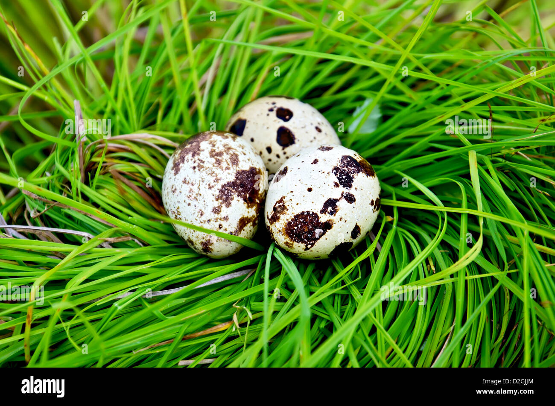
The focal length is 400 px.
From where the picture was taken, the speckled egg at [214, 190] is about 98 millimeters away.
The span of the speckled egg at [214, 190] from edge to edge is 26 millimeters.
